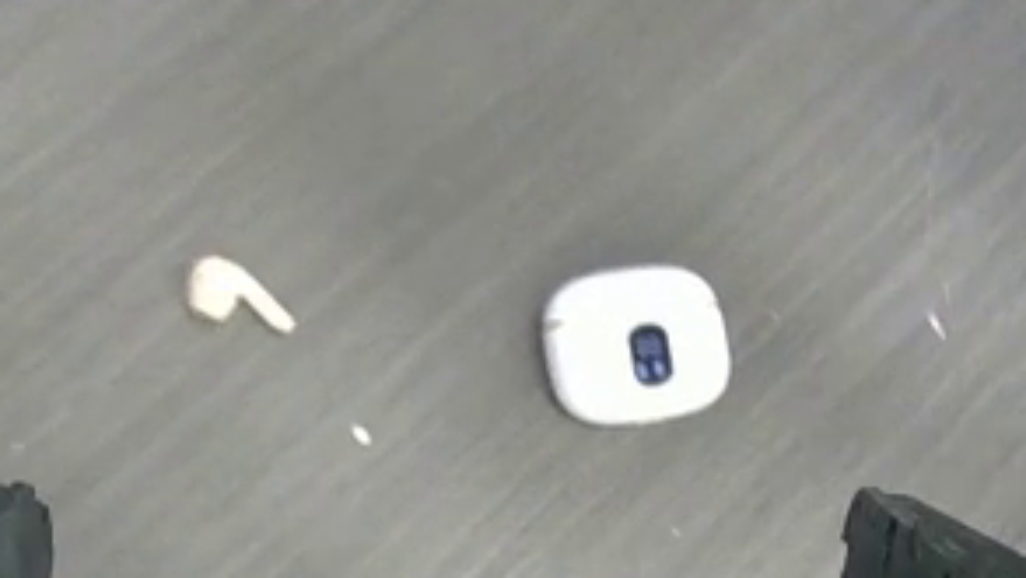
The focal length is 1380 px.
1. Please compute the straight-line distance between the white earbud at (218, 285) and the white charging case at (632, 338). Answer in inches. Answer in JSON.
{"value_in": 4.7}
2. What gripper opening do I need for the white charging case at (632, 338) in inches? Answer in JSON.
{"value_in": 2.1}
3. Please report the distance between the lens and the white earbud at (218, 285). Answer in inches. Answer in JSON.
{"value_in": 15.5}
